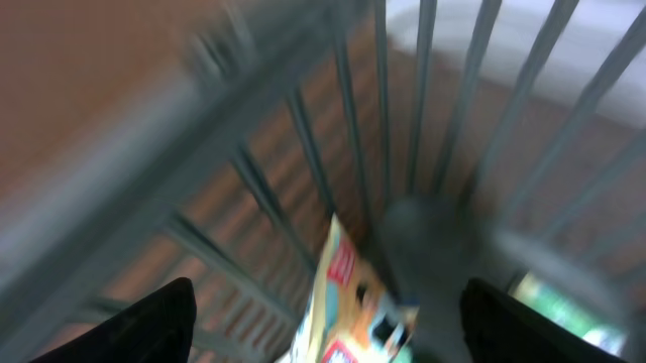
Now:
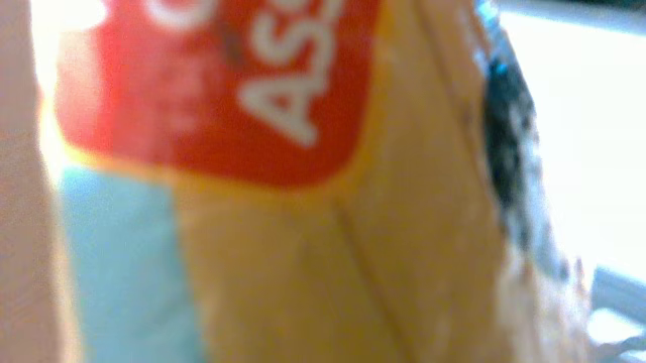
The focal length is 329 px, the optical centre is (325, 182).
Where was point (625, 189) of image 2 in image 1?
out of view
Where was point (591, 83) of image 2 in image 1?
out of view
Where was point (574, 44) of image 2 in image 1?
out of view
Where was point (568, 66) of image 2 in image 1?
out of view
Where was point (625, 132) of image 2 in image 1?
out of view
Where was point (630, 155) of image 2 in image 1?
out of view
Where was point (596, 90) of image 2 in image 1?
out of view
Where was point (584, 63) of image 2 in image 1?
out of view
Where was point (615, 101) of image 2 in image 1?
out of view
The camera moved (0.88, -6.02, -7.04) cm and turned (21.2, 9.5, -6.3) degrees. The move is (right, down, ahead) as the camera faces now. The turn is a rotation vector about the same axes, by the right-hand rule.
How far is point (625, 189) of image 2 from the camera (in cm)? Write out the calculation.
Same point in image 1: out of view, so can't triangulate
Depth by eye ≈ 37.4 cm
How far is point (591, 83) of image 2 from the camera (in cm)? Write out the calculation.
Same point in image 1: out of view, so can't triangulate
Depth by eye ≈ 35.1 cm
